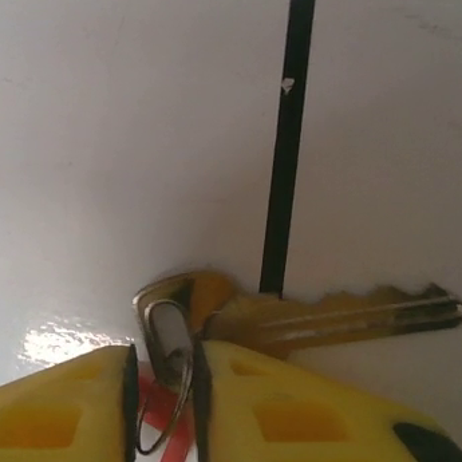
<question>How far is the fingertip position from the brass key seen at <330, 310>, in centimeters?</question>
<answer>around 3.0 cm</answer>
